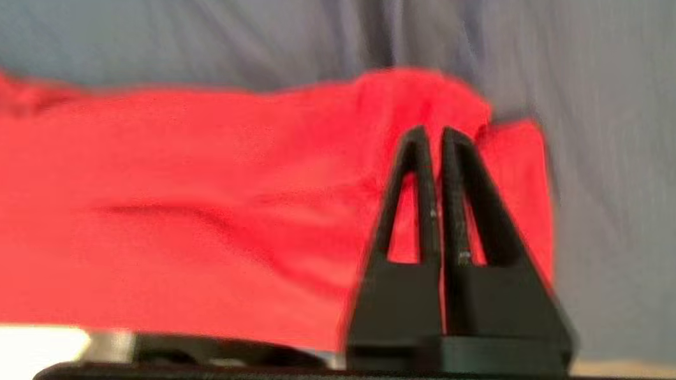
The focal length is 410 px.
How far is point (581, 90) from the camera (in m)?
0.22
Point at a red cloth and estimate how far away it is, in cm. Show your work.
Pixel: (185, 197)
Edge pixels: (269, 94), (270, 340)
Span in pixels = √((270 − 269)² + (340 − 94)²) = 246 px
Real span ≈ 13.5 cm
Distance from the camera = focal length × real span / span in pixels = 410 × 13.5 / 246 = 22.5 cm
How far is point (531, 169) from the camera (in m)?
0.22
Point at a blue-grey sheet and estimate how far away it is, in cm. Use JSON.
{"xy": [618, 27], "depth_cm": 21.8}
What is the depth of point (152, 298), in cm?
22.8
